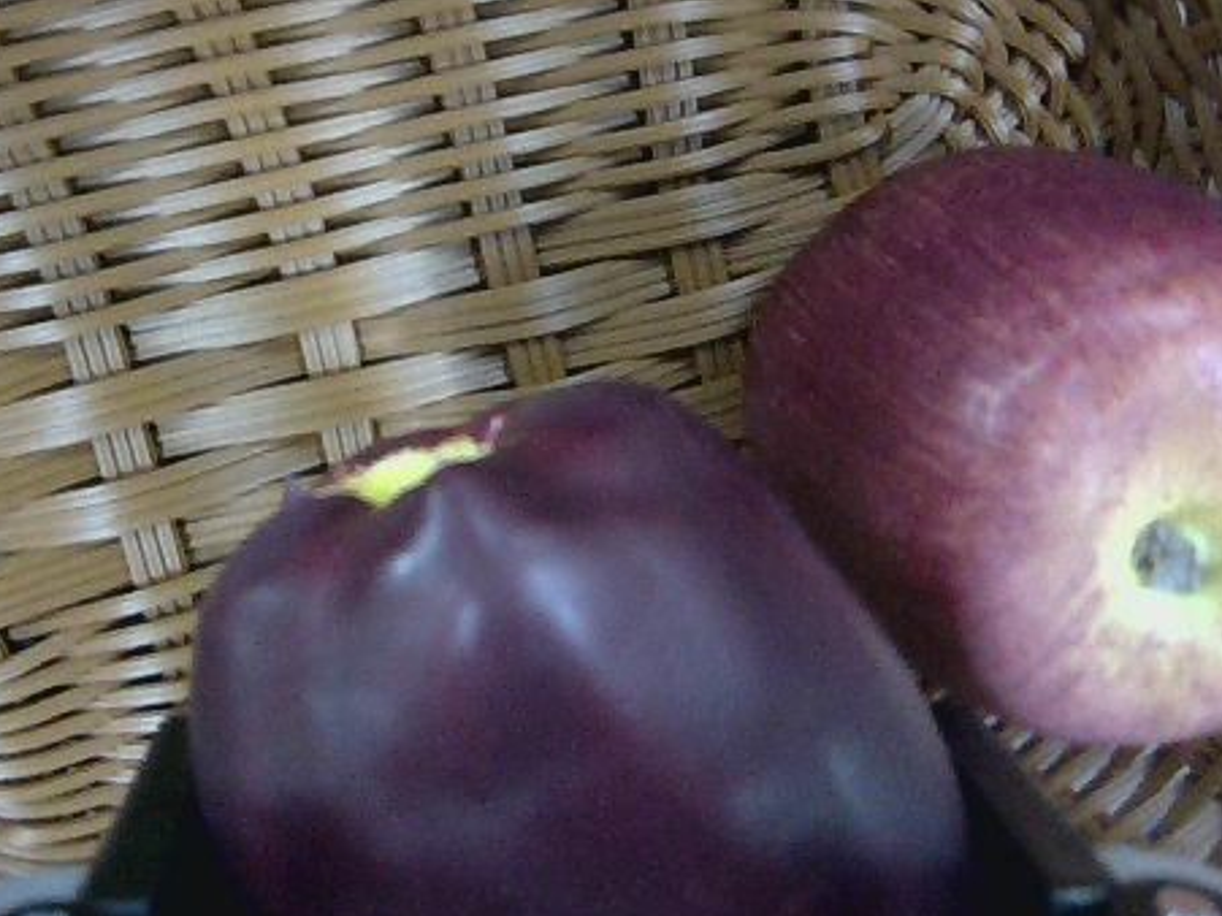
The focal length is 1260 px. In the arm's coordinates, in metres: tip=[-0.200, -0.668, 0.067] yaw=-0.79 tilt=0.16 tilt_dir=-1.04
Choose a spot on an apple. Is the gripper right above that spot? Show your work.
Apple: at (1039, 378)
Where the gripper would land: (490, 592)
Offset right in the image: about 0.057 m
Offset up in the image: about 0.048 m
Image right, in the arm's axes = (cos(yaw), sin(yaw)) = (cos(-0.79), sin(-0.79)) = (0.704, -0.710)
Image up, in the arm's axes = (-sin(yaw), cos(yaw)) = (0.710, 0.704)
Move = offset right * image right + offset up * image up = 0.057 * (0.704, -0.710) + 0.048 * (0.710, 0.704) = (0.074, -0.007) m
Goal = tip + move = (-0.200, -0.668) + (0.074, -0.007) = (-0.126, -0.675) m
Length of the move = sqrt(0.074^2 + (-0.007)^2) = 0.074 m
Lined up (within 0.02 m)? 0.074 >= 0.02, so no
